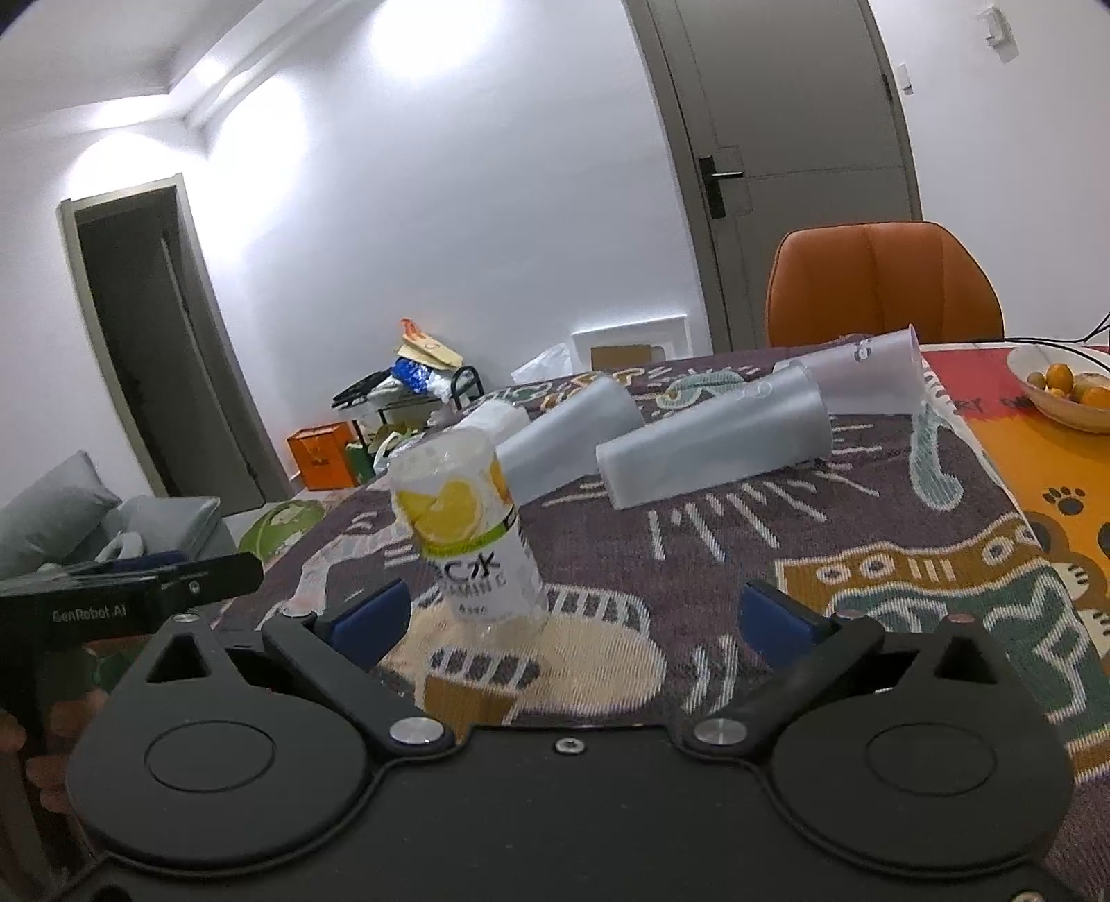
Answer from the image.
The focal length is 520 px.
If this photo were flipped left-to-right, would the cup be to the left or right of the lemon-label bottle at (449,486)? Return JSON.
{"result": "left"}

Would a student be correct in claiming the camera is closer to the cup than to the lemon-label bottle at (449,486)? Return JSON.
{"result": "no"}

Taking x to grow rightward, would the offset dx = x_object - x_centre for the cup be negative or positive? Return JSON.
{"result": "positive"}

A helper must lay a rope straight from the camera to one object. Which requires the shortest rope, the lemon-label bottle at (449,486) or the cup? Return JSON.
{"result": "the lemon-label bottle"}

